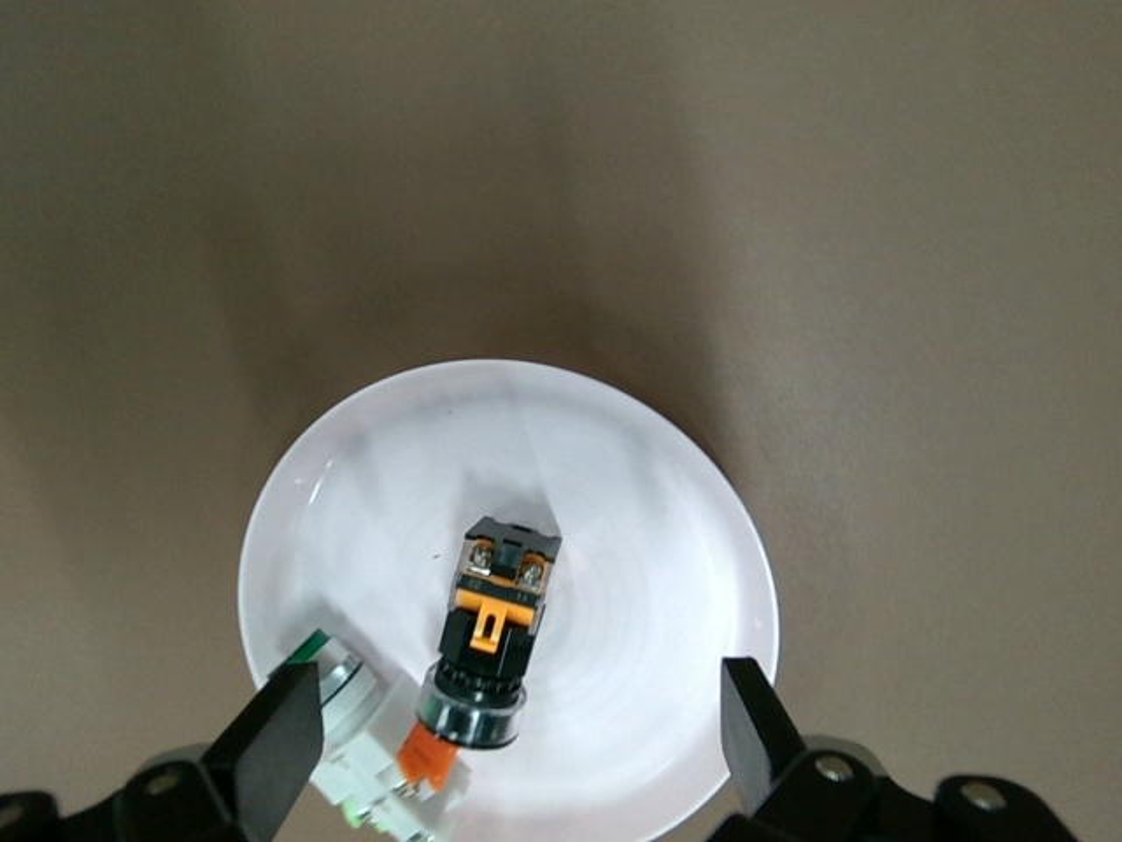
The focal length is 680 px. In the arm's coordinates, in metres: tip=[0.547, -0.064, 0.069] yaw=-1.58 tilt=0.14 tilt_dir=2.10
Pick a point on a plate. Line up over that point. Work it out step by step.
Plate: pixel (660, 588)
Spot straight below the gripper: (546, 591)
Gap right in the picture ≈ 0.035 m
Gap up in the picture ≈ -0.011 m
Picture right, in the arm's axes = (cos(yaw), sin(yaw)) = (cos(-1.58), sin(-1.58)) = (-0.009, -1.000)
Picture up, in the arm's axes = (-sin(yaw), cos(yaw)) = (1.000, -0.009)
Move = gap right * picture right + gap up * picture up = 0.035 * (-0.009, -1.000) + (-0.011) * (1.000, -0.009) = (-0.011, -0.035) m
Goal = tip + move = (0.547, -0.064) + (-0.011, -0.035) = (0.536, -0.099) m
Distance to move = sqrt((-0.011)^2 + (-0.035)^2) = 0.037 m
Lined up already (within 0.02 m)? 0.037 >= 0.02, so no
